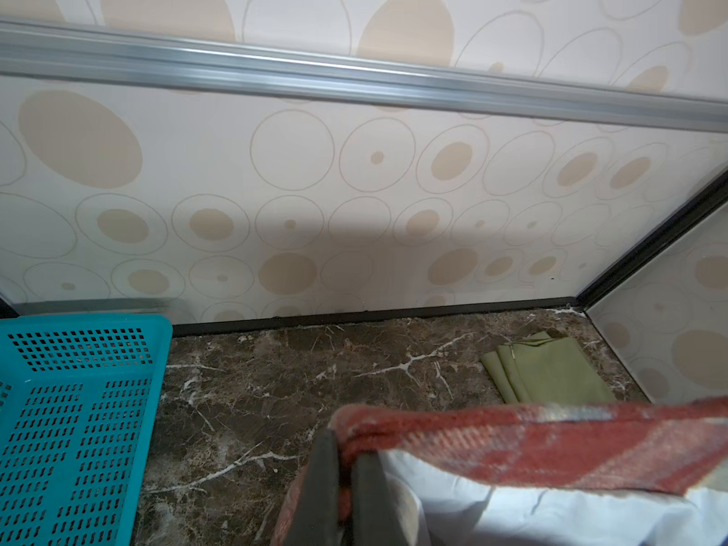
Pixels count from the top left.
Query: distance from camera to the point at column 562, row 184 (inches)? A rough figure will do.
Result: Around 21 inches
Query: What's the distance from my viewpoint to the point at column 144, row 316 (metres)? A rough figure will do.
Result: Around 0.43 metres
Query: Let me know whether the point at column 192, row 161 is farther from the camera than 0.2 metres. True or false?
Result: True
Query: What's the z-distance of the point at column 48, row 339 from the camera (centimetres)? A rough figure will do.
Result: Around 41 centimetres
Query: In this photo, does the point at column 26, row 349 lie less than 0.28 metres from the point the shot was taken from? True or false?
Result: False
